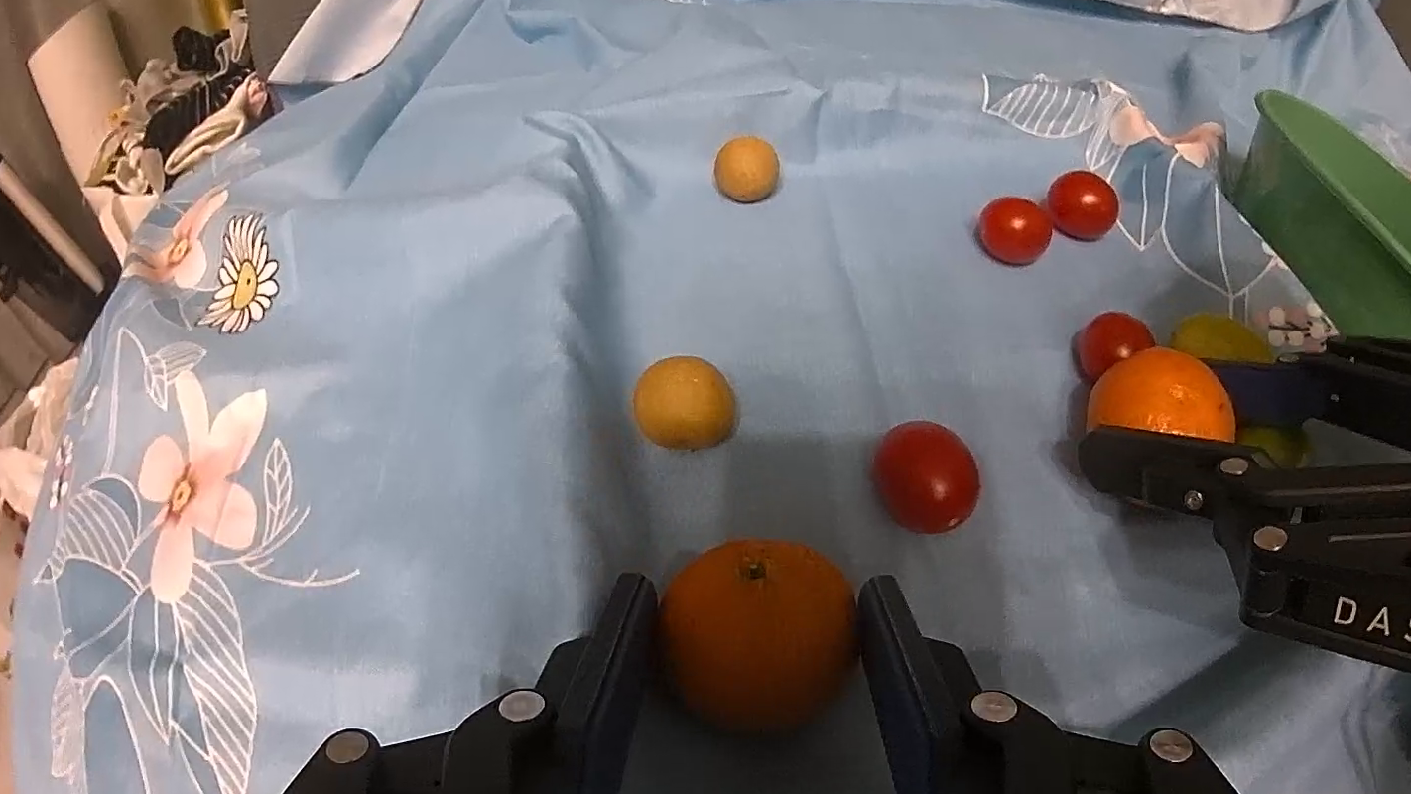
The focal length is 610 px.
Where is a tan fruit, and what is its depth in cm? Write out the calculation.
Position in the image: (685, 406)
Edge pixels: (632, 402), (734, 402)
Size in the image = 734 - 632 = 102 px
Actual size: about 2.6 cm
Distance = focal length * actual size / size in the image = 610 * 2.6 / 102 = 15.5 cm
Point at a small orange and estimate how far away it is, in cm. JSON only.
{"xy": [756, 616], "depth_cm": 10.7}
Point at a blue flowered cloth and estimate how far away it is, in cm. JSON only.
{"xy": [354, 468], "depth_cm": 16.0}
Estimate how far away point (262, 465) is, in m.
0.16
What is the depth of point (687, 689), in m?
0.11
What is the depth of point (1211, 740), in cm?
10.5
